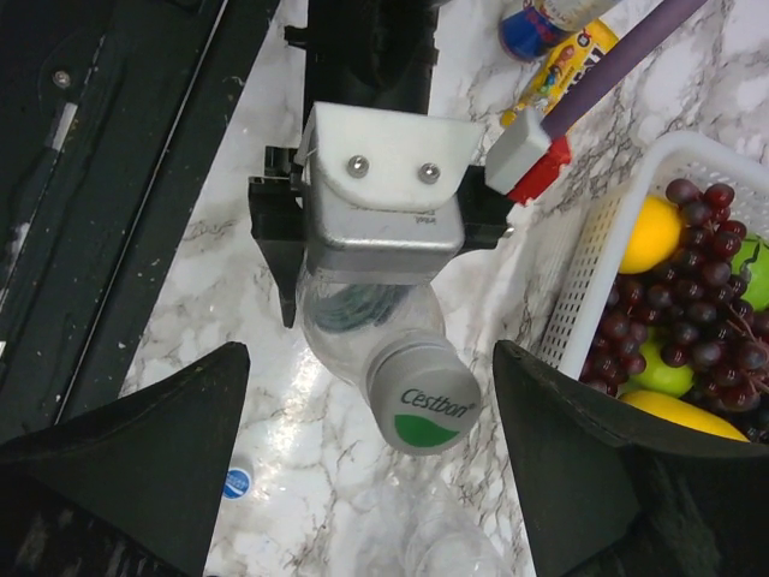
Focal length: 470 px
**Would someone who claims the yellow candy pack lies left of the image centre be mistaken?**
Yes

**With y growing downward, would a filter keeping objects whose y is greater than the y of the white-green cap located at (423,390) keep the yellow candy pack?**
No

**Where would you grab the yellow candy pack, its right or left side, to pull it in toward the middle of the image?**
Left

